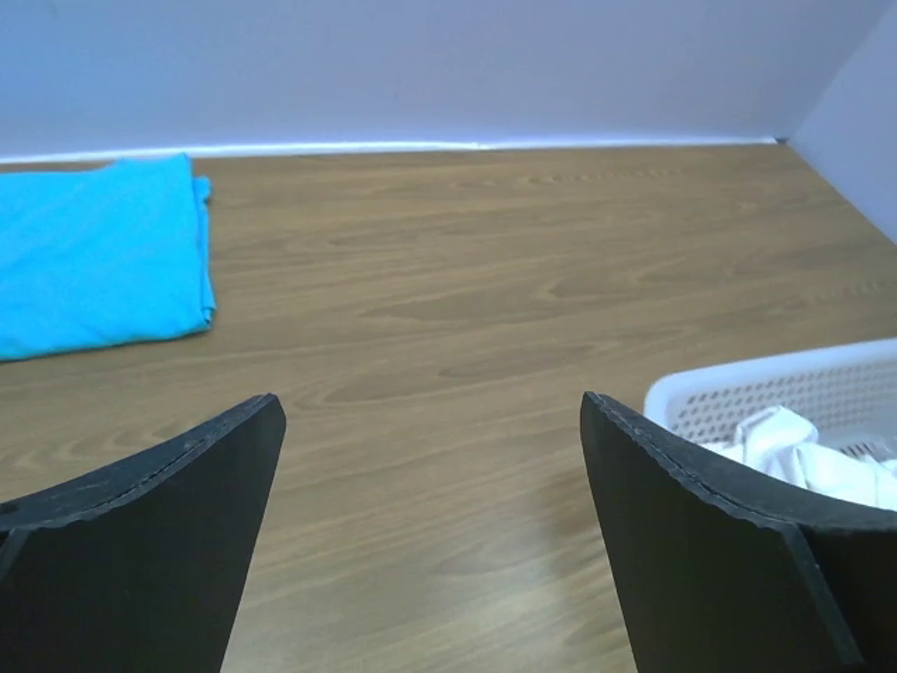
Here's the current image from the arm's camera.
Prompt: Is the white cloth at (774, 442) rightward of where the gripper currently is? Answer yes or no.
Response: Yes.

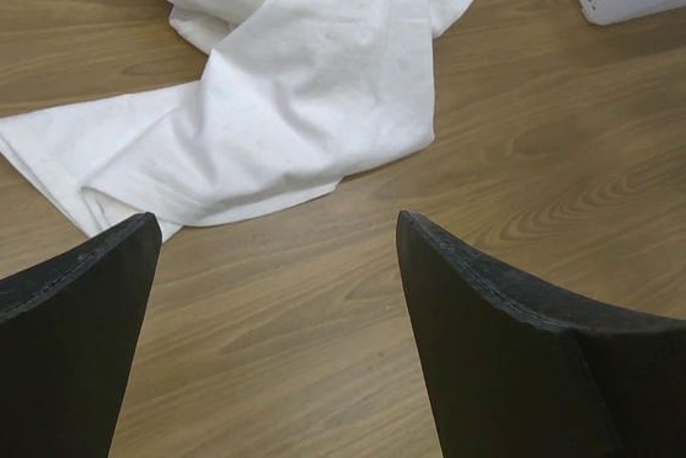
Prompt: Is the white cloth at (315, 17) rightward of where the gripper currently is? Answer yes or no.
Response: Yes.

